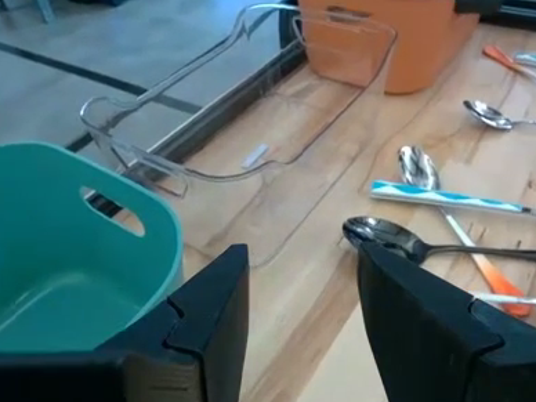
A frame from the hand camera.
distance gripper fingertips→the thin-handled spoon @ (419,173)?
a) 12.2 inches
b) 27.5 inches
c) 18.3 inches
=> a
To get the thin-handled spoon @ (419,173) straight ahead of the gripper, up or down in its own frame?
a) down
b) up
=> a
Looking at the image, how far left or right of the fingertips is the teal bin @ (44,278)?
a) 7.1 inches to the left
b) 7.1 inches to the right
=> a
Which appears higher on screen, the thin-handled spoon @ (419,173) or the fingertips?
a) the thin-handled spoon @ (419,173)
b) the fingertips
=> a
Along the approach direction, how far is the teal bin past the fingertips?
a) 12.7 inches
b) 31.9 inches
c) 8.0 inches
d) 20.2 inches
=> c
